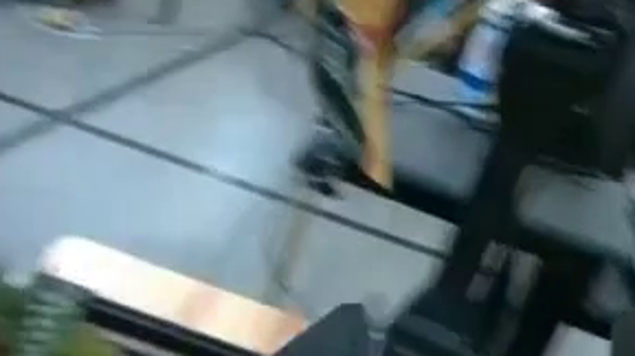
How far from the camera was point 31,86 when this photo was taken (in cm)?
335.3

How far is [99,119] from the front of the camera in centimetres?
323.8

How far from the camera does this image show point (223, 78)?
4128 mm

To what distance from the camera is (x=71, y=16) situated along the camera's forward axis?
4.332 meters

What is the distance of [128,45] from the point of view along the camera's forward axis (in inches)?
164.20

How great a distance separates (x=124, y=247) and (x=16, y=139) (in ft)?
2.564

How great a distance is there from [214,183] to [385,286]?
2.844ft

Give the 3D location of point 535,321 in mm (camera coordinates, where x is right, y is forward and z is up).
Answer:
(307, 965, -203)

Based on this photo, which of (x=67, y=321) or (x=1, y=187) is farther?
(x=1, y=187)

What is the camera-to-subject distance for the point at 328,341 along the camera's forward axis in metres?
0.091

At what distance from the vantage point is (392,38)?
6.81 inches

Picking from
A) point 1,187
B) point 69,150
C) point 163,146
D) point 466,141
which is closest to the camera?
point 466,141

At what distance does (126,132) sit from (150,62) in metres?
0.980

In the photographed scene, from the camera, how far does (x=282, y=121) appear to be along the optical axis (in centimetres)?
377.5

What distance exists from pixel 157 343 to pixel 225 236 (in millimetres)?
1931

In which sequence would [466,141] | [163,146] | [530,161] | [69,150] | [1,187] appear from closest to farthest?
[530,161] < [466,141] < [1,187] < [69,150] < [163,146]

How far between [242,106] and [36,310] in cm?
328.6

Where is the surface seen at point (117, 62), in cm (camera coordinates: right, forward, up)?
(-100.6, 391.6, 58.8)

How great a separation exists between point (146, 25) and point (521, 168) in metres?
4.339

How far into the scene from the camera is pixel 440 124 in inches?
44.03

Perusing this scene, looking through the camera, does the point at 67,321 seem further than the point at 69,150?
No

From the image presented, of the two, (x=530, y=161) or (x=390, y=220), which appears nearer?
(x=530, y=161)

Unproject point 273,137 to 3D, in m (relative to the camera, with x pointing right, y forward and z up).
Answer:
(-0.198, 3.565, 0.194)
